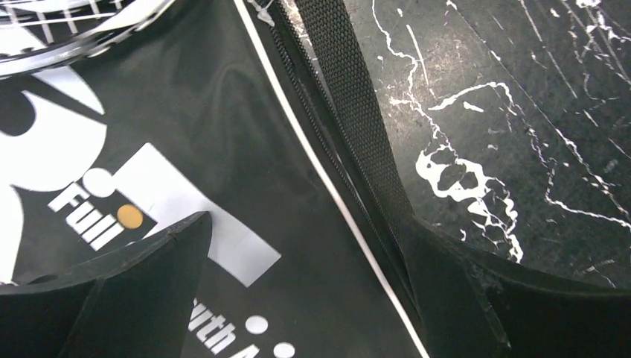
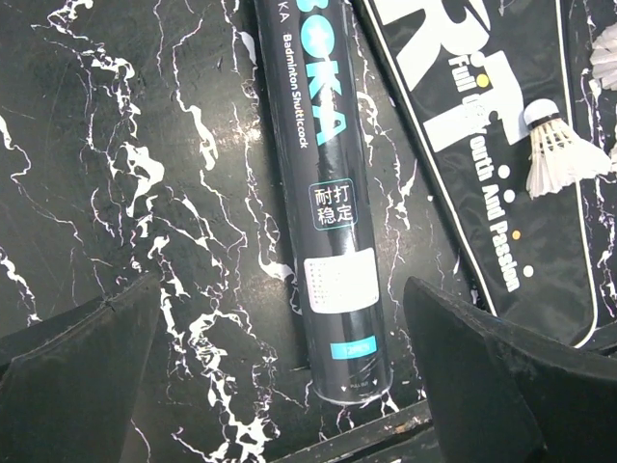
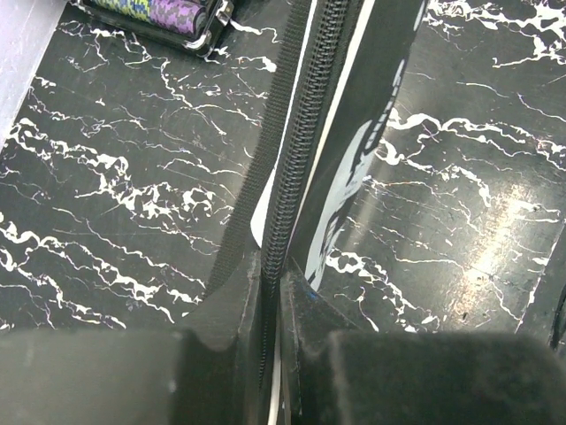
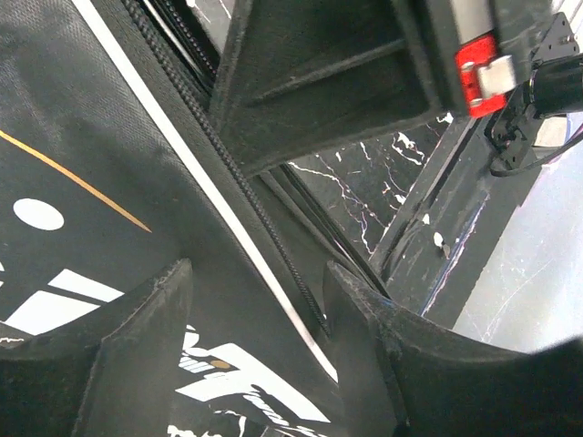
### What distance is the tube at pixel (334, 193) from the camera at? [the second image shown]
The depth at the tube at pixel (334, 193) is 30.5 centimeters.

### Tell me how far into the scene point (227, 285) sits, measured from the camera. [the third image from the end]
The z-distance from the camera to point (227, 285) is 35.7 centimeters.

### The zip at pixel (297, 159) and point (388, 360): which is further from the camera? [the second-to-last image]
Of the pair the zip at pixel (297, 159) and point (388, 360), the one farther out is the zip at pixel (297, 159).

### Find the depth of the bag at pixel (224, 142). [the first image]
From where the picture was taken, the bag at pixel (224, 142) is about 14.3 centimeters away.

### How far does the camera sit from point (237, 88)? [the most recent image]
The depth of point (237, 88) is 11.8 centimeters.

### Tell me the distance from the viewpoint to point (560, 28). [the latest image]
Point (560, 28) has a depth from the camera of 50.8 centimeters.

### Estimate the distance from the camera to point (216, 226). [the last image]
The depth at point (216, 226) is 12.7 centimeters.

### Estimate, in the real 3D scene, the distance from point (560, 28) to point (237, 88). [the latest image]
Measured point to point, point (560, 28) and point (237, 88) are 55.6 centimeters apart.

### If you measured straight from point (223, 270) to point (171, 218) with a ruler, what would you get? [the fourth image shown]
distance from point (223, 270) to point (171, 218) is roughly 2.7 centimeters

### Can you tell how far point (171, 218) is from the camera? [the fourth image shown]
The picture puts point (171, 218) at a depth of 13.0 centimeters.

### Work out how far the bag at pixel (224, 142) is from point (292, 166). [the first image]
Going straight from the bag at pixel (224, 142) to point (292, 166) covers 3.2 centimeters.

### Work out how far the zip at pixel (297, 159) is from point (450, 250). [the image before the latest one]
The zip at pixel (297, 159) and point (450, 250) are 34.0 centimeters apart.

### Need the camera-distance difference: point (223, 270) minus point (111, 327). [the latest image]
Seen from the camera, point (223, 270) lies further off than point (111, 327) by about 6.0 centimeters.

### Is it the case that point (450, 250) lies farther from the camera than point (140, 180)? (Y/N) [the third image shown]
N

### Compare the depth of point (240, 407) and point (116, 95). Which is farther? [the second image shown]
Comparing how far point (240, 407) and point (116, 95) are from the camera, the farther is point (240, 407).

